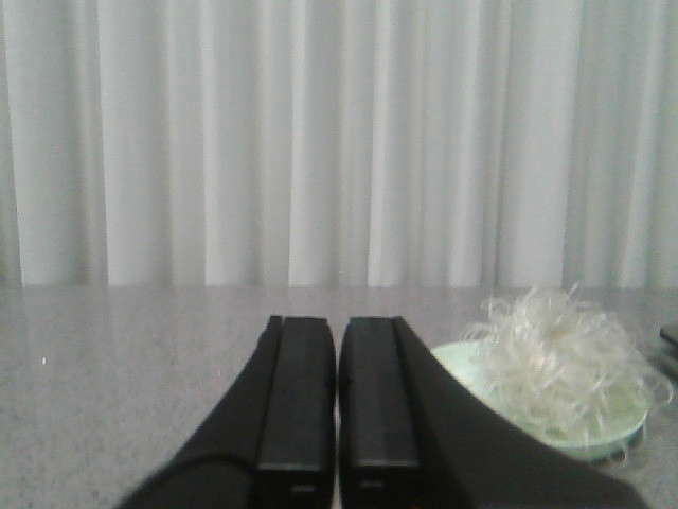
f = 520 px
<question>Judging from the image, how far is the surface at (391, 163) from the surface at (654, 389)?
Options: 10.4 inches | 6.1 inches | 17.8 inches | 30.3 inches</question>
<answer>17.8 inches</answer>
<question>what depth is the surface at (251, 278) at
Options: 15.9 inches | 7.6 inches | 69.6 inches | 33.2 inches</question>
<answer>33.2 inches</answer>
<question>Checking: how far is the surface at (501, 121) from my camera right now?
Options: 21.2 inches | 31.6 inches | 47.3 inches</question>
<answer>31.6 inches</answer>
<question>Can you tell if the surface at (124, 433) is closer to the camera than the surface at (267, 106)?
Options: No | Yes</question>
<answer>Yes</answer>
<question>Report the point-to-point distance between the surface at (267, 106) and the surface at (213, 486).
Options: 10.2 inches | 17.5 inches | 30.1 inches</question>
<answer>30.1 inches</answer>
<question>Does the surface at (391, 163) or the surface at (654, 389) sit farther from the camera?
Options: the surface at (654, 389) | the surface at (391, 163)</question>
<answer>the surface at (391, 163)</answer>
